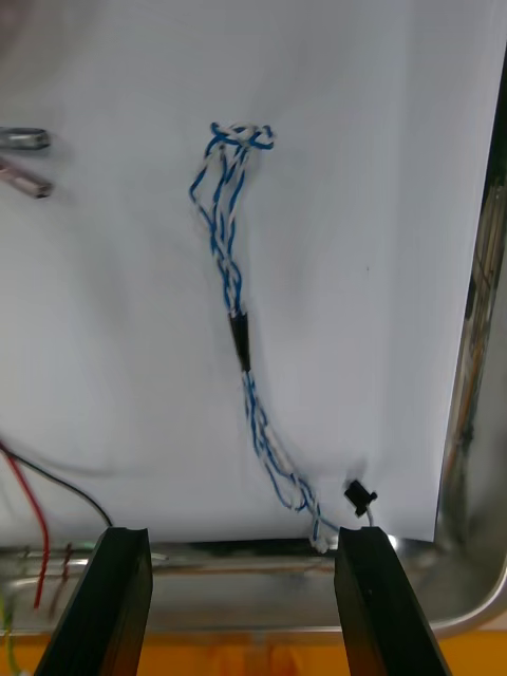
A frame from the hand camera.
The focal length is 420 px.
is the surface at 451,621 further away than 10 cm from cam Answer: Yes.
What is the distance between the camera and the surface at 290,546? Roughly is fine. Answer in a sentence. Answer: I'd say 18 cm.
Is the surface at 198,338 more in the foreground than the surface at 465,27? Answer: No.
What depth would a depth sensor at the camera report for the surface at 76,26? Roughly is fine. Tell me briefly. Answer: Looks like 10 cm.
quick q: the surface at 367,392 under 30 cm from the cam? Answer: Yes.
